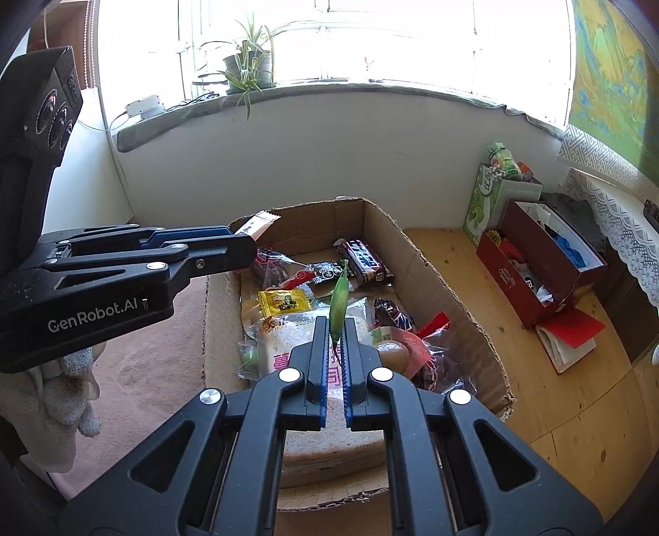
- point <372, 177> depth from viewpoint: 68.1 cm
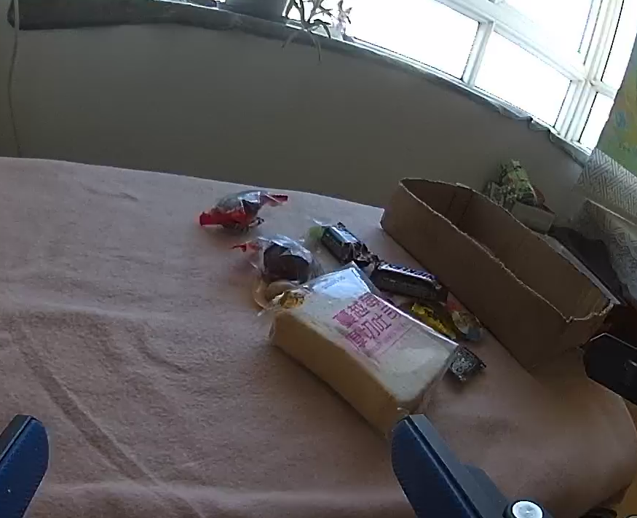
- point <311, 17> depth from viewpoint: 66.8 cm
